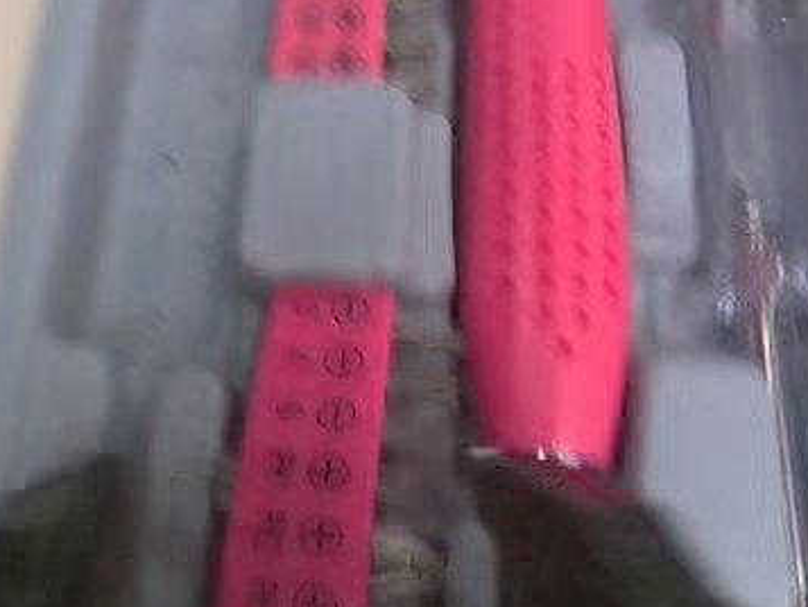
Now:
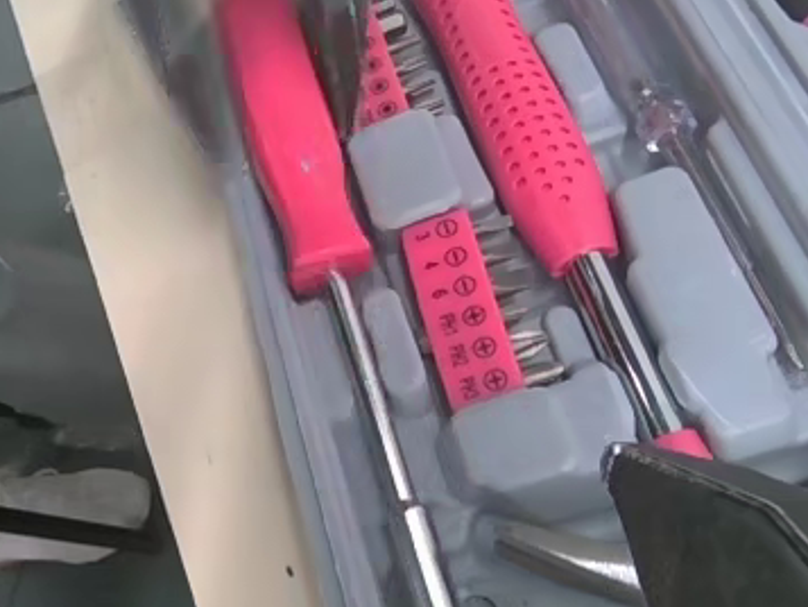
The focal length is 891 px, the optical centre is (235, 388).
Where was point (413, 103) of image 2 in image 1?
[389, 68]
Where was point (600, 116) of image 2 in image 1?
[666, 214]
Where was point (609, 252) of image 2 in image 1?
[596, 467]
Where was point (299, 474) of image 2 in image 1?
out of view
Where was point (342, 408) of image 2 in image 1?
hidden
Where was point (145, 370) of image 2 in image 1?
out of view
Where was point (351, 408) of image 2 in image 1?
hidden
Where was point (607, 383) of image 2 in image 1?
out of view
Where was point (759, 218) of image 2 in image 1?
out of view
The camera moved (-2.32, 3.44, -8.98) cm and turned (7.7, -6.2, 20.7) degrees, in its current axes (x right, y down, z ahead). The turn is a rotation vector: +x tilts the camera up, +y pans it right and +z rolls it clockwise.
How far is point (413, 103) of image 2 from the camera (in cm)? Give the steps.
Same point in image 1: (389, 68)
Lens distortion: small
Without the rotation = (389, 68) rotated by (-7.7, 6.2, -20.7) degrees = (380, 142)
Disparity in y = 142 - 103 = 39 px
Pixels from centre = 142 - 388 = -246 px
Depth = (focal length * move down - pixels from centre * move ahead) / disparity = (891 * 3.44 - (-246) * (-8.98)) / 39 = (3065.04 - 2209.08) / 39 = 855.96 / 39 = 21.9 cm
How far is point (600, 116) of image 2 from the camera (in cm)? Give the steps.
Same point in image 1: (666, 214)
Lens distortion: small
Without the rotation = (666, 214) rotated by (-7.7, 6.2, -20.7) degrees = (703, 166)
Disparity in x = 703 - 600 = 103 px
Pixels from centre = 703 - 235 = 468 px
Depth = (focal length * move right - pixels from centre * move ahead) / disparity = (891 * (-2.32) - 468 * (-8.98)) / 103 = (-2067.12 - (-4202.64)) / 103 = 2135.52 / 103 = 20.7 cm
